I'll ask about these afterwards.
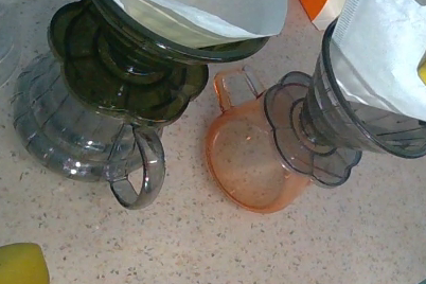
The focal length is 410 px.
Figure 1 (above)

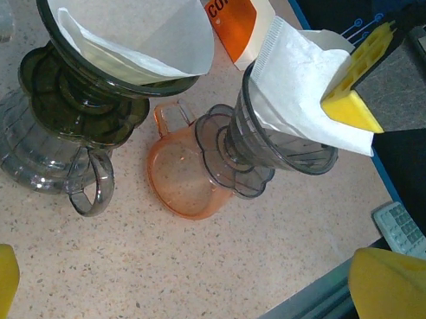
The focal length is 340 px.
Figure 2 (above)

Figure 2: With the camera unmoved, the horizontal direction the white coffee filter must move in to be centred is left.
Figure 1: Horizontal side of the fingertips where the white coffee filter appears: right
